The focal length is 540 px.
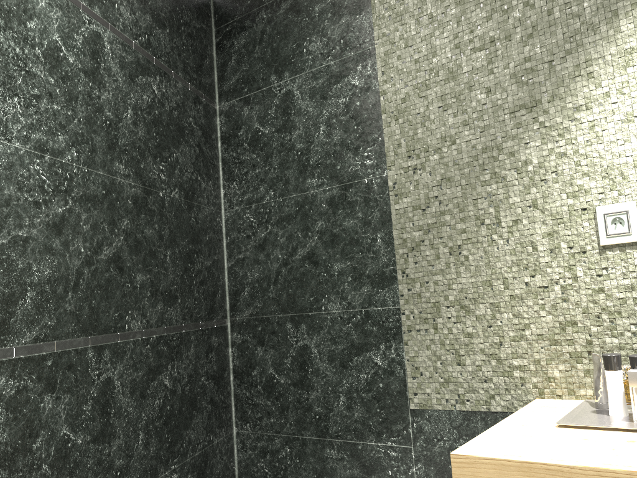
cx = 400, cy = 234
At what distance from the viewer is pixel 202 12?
281cm

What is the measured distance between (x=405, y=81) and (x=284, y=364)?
1.39 meters

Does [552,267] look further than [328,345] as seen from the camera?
No

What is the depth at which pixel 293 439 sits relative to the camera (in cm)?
248

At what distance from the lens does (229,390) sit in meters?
2.69

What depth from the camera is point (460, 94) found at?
209 cm

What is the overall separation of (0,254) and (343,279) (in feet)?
4.08

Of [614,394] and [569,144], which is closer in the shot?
[614,394]

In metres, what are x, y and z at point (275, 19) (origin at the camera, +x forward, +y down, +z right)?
(2.66, -1.05, -0.61)

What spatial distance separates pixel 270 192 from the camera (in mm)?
2631

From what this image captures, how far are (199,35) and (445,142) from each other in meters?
1.49

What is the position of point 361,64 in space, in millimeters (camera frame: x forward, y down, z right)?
(2360, -740, -165)

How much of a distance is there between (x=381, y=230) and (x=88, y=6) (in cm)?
132

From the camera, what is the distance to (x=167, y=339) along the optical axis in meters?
2.17

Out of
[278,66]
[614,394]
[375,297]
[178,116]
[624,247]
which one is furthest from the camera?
[278,66]

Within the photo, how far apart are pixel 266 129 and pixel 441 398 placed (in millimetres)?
1519

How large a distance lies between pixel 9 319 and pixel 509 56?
5.79ft

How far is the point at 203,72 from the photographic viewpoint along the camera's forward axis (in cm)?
274

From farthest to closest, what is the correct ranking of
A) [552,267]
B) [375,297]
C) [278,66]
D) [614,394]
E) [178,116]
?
[278,66], [178,116], [375,297], [552,267], [614,394]

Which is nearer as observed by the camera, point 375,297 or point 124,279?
point 124,279

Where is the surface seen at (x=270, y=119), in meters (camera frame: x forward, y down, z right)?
(2.65, -0.56, -0.63)

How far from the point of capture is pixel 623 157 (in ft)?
5.76

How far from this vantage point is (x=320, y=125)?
2474mm
